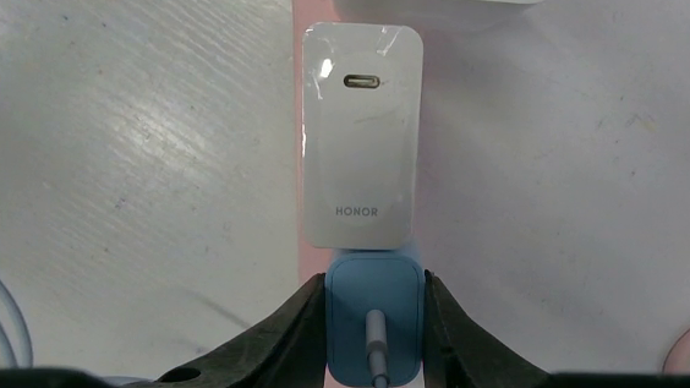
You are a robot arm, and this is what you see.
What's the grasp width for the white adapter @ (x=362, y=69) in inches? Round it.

1

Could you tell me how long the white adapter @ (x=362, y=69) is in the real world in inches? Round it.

2

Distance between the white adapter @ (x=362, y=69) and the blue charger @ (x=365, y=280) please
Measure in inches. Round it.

2

